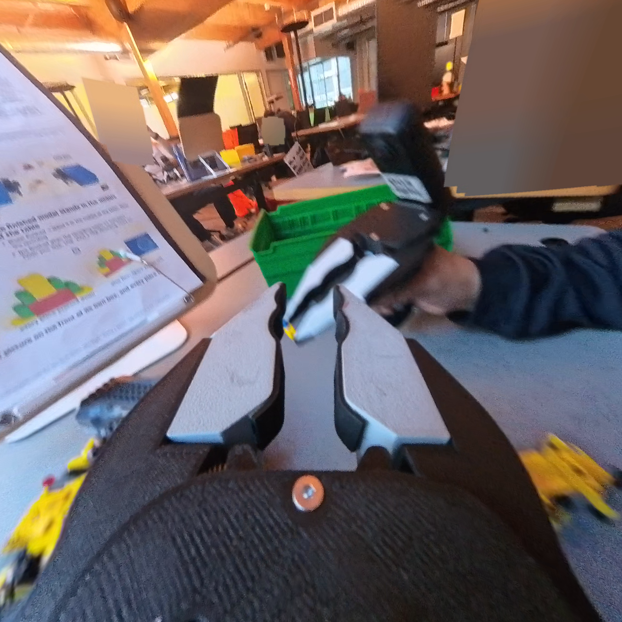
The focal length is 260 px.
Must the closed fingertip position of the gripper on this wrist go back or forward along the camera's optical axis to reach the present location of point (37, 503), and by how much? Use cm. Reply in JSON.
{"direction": "forward", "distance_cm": 2.9}

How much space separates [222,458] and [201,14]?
6381 millimetres

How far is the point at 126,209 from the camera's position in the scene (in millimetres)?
334

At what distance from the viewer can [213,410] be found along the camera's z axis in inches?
2.73

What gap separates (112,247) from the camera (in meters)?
0.32

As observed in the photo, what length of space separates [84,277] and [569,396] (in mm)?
493

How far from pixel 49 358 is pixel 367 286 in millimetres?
313

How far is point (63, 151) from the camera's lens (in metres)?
0.30

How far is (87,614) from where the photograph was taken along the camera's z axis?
3.7cm

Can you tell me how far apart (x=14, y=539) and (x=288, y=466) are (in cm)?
18.1

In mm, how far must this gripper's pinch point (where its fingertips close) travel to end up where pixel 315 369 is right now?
173

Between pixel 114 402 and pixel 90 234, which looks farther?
pixel 90 234

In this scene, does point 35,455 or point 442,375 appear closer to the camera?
point 442,375

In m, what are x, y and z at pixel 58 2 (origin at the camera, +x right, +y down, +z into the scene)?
(-4.118, -5.031, 4.250)

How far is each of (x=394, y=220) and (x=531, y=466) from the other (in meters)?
0.21

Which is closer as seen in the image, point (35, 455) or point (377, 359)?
point (377, 359)

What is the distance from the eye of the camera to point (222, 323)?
41.6 centimetres

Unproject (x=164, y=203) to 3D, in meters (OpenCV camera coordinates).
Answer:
(-0.207, -0.152, 0.369)

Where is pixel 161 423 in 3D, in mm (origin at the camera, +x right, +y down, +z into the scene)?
(-38, 28, 66)

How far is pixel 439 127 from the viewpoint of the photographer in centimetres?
91.1

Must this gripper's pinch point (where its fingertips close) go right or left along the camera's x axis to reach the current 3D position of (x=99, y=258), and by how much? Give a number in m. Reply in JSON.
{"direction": "left", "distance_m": 0.246}

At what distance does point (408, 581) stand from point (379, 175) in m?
0.77

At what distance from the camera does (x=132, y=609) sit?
0.123 ft

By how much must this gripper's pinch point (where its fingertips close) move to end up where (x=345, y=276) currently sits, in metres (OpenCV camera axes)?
(0.032, -0.017, 0.089)

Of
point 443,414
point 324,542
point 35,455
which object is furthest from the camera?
point 35,455

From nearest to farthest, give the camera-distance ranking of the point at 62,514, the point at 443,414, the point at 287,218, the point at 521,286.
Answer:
the point at 443,414, the point at 62,514, the point at 521,286, the point at 287,218

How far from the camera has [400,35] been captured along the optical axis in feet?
3.16
